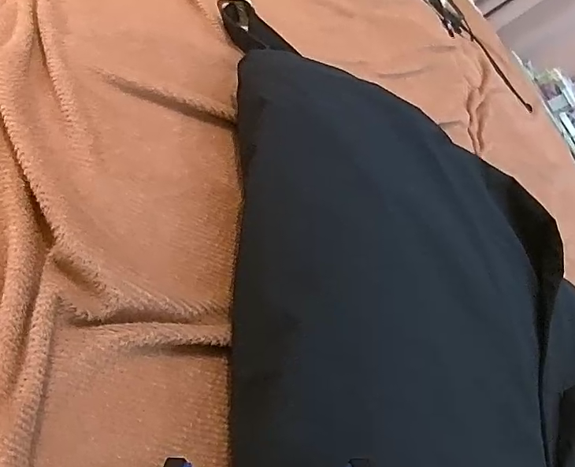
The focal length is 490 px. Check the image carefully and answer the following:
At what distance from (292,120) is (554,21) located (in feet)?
5.266

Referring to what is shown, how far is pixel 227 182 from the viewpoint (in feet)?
0.590

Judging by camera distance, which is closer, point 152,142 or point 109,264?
point 109,264

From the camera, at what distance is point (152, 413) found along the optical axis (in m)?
0.117

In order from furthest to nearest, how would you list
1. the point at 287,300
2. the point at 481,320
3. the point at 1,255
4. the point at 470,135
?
the point at 470,135 → the point at 481,320 → the point at 287,300 → the point at 1,255

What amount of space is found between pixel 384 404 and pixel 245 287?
5.5cm

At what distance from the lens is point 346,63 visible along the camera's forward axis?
313 mm

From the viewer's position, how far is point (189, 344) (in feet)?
0.441

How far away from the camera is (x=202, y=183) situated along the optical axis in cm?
17.1

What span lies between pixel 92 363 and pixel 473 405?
0.447 feet

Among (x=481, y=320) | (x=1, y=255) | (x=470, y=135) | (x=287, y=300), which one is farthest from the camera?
(x=470, y=135)

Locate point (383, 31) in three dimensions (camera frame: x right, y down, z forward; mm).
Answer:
(81, -176, 385)

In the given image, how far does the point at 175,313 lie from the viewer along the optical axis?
5.25 inches

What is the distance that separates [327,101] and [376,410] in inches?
4.79

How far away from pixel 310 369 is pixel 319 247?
1.58 inches

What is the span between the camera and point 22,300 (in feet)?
0.347

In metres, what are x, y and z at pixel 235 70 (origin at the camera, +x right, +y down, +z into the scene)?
(-0.023, -0.079, 0.223)

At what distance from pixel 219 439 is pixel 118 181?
8.5cm

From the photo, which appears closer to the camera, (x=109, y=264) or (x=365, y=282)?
(x=109, y=264)

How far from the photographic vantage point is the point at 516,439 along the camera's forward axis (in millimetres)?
178

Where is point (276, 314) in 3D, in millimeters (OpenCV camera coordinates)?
(-3, 23, 135)

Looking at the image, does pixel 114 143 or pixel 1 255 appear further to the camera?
pixel 114 143

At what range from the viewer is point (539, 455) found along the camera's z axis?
0.614ft
